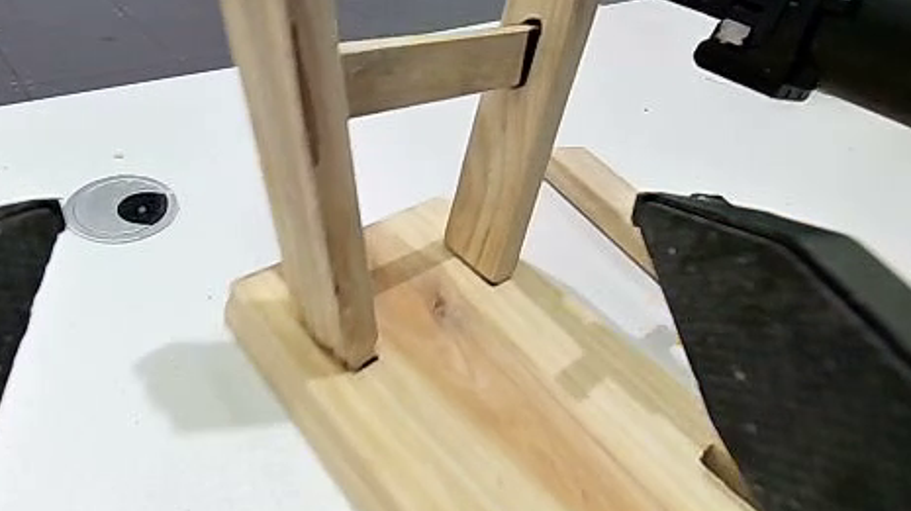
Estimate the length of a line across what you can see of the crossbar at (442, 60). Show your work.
True size: about 2.6 cm
Endpoints: (438, 33), (448, 98)
Size in the image = sqrt((448 - 438)^2 + (98 - 33)^2) = 66 px
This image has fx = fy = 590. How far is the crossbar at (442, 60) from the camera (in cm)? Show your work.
Distance = focal length * true size / size in the image = 590 * 2.6 / 66 = 23.2 cm
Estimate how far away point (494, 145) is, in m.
0.28
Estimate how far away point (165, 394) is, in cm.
24.1
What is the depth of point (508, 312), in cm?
29.0
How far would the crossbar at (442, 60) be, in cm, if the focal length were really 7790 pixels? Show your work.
Distance = focal length * true size / size in the image = 7790 * 2.6 / 66 = 306.9 cm
